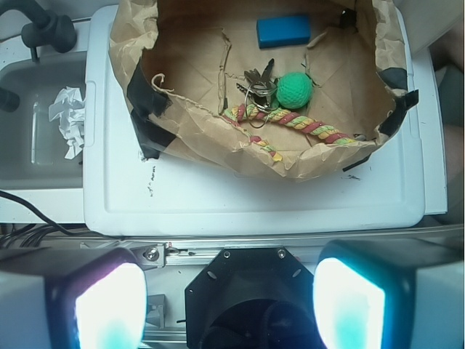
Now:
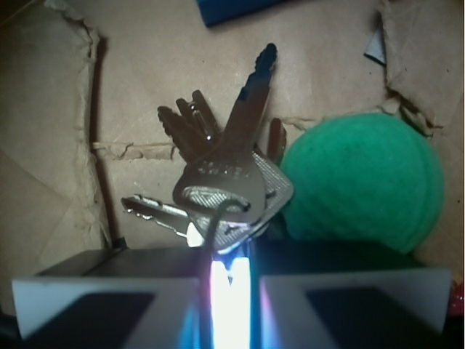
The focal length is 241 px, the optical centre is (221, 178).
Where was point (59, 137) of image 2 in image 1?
[214, 67]
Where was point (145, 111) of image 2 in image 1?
[239, 66]
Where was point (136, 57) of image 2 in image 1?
[239, 52]
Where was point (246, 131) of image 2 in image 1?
[265, 74]
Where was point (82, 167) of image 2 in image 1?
[220, 76]
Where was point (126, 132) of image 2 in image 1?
[233, 71]
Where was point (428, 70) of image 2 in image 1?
[317, 70]
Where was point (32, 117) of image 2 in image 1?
[206, 60]
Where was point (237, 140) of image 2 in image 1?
[263, 75]
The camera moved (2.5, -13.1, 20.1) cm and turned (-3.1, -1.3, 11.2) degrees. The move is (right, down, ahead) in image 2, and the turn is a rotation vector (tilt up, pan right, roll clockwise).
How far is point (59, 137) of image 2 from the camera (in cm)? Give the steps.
Match in image 1: (214, 67)
Lens distortion: too large to triangulate
Estimated depth ≈ 7.8 cm
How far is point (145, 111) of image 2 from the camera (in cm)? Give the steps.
Match in image 1: (239, 66)
Lens distortion: small
Without the rotation = (239, 66) rotated by (3.1, 1.3, -11.2) degrees = (221, 48)
Disparity in x = 221 − 145 = 76 px
Pixels from centre = 221 − 221 = 0 px
Depth = (focal length × move right − pixels from centre × move ahead) / disparity = (241 × 2.5 − 0 × 20.1) / 76 = (602.5 − 0) / 76 = 602.5 / 76 = 7.9 cm
